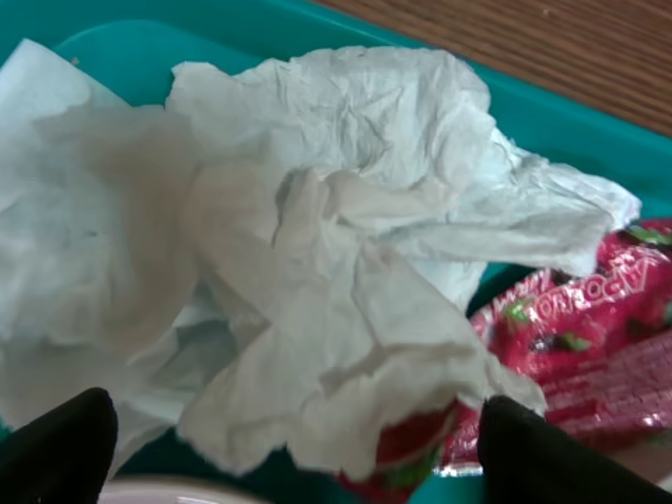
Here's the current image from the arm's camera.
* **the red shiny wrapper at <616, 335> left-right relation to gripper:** right
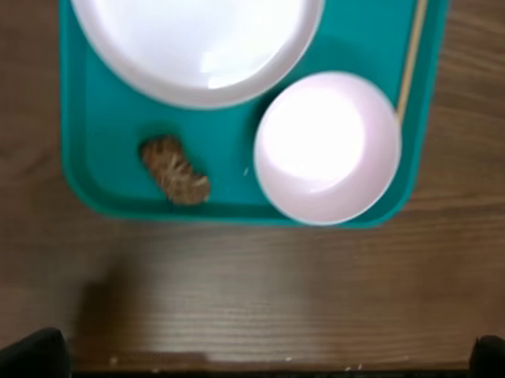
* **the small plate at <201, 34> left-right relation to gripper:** left
